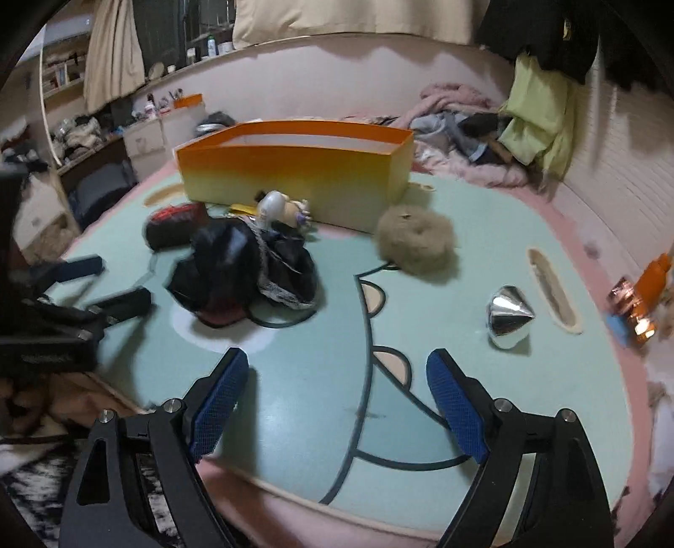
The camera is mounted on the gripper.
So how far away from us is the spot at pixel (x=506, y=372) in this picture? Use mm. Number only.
112
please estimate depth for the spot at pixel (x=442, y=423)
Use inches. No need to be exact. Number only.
4
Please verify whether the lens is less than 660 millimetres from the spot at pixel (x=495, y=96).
No
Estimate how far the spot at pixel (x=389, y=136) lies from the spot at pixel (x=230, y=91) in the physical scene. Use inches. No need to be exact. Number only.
60
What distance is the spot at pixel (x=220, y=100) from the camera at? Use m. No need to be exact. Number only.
1.21
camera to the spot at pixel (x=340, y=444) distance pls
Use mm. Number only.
92
